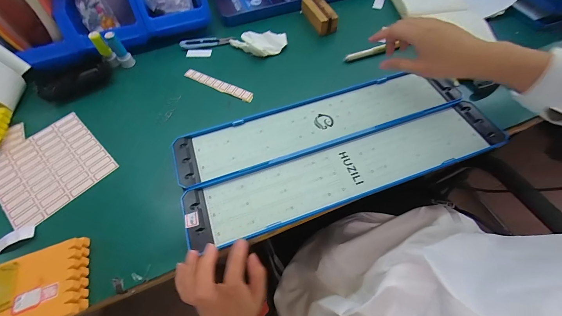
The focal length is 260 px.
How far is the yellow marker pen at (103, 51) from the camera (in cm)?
44.6
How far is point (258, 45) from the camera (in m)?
0.468
